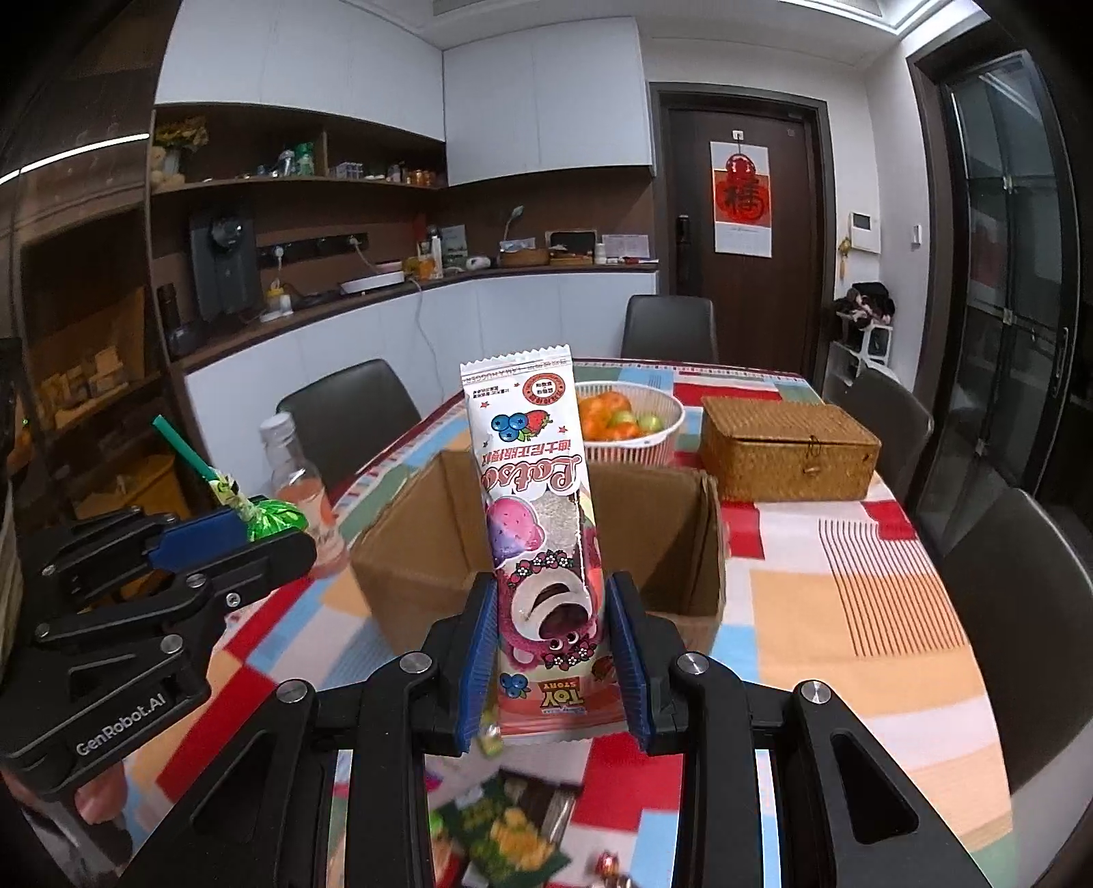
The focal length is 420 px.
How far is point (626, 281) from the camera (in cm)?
177.9
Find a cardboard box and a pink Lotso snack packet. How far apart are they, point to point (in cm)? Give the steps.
Cardboard box: at (419, 559), depth ≈ 33.5 cm
Pink Lotso snack packet: at (559, 688), depth ≈ 10.3 cm
Difference in the image plane ≈ 11.5 cm
Depth difference = 33.5 − 10.3 = 23.2 cm
Straight-line distance = √(difference in the image plane² + depth difference²) = √(11.5² + 23.2²) = 25.9 cm
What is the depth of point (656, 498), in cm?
32.4
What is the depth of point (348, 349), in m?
1.205
